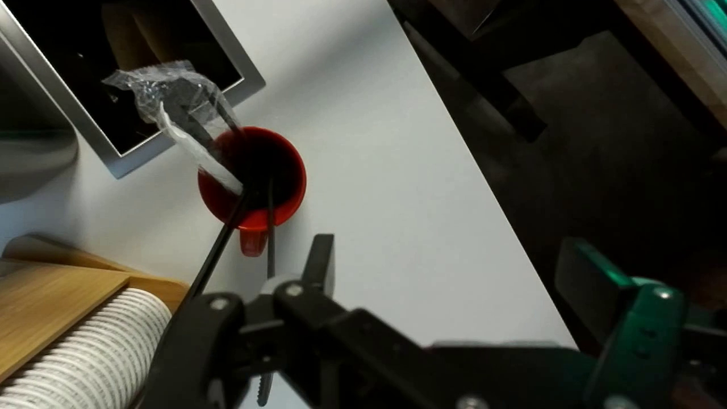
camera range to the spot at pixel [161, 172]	17.7 inches.
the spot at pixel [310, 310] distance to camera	4.2 inches.
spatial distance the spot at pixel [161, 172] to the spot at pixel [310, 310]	16.0 inches.
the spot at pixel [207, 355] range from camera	3.5 inches.
